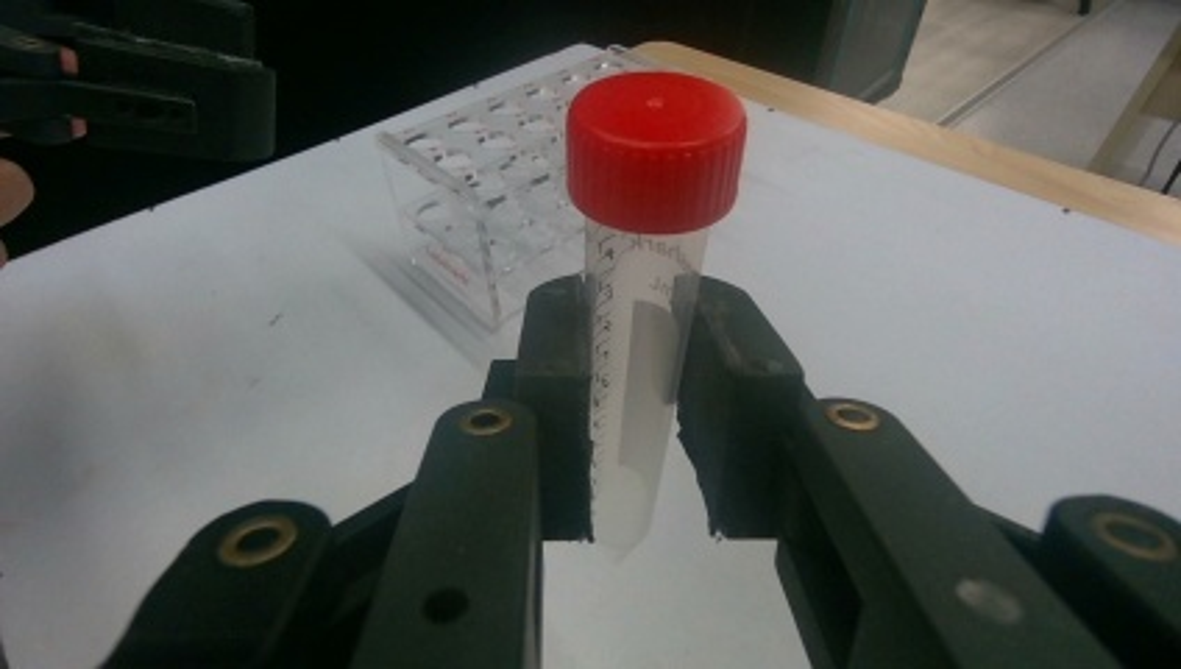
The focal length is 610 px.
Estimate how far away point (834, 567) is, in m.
0.07
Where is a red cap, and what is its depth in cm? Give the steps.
Location: (653, 121)
Endpoints: (569, 153), (742, 153)
Size in the image = 742 - 569 = 173 px
Real size ≈ 1.9 cm
Distance from the camera = focal length × real size / size in the image = 610 × 1.9 / 173 = 6.7 cm
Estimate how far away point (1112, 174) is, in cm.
127.9
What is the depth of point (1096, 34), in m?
2.37
